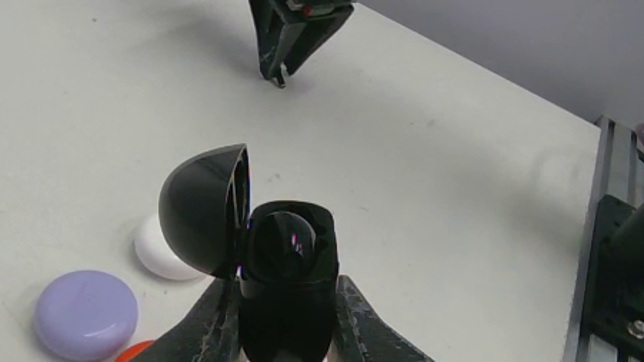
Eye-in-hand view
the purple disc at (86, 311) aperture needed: 4.7 cm
